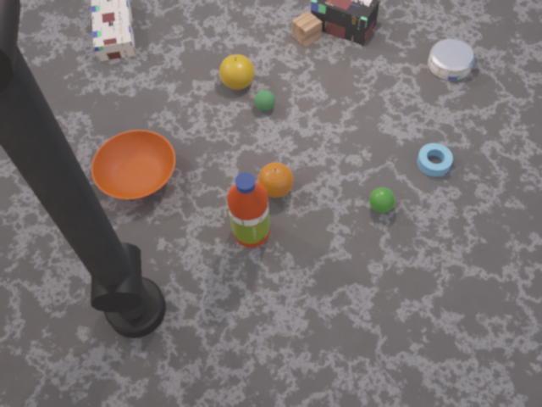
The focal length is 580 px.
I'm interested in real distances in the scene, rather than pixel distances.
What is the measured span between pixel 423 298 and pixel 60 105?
30.35 inches

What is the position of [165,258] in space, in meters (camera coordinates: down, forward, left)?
(0.090, 0.964, 0.175)

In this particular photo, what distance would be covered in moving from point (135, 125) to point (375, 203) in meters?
0.479

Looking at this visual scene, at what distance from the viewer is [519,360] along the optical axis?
0.859m

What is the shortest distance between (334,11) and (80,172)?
745mm

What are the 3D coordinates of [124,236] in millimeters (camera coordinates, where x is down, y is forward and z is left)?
(55, 987, 248)

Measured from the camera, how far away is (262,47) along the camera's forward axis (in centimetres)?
120.6

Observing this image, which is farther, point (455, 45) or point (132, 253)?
point (455, 45)

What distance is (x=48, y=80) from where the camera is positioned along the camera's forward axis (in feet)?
3.865

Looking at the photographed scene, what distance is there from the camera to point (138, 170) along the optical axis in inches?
41.38

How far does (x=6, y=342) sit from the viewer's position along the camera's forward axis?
2.946 feet

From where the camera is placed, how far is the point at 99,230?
0.661m

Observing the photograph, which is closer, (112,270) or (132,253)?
(112,270)

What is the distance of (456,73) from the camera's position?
1.121 metres

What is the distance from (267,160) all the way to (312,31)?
12.24 inches

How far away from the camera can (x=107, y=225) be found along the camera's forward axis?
67.7 cm

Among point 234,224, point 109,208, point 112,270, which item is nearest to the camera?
point 112,270
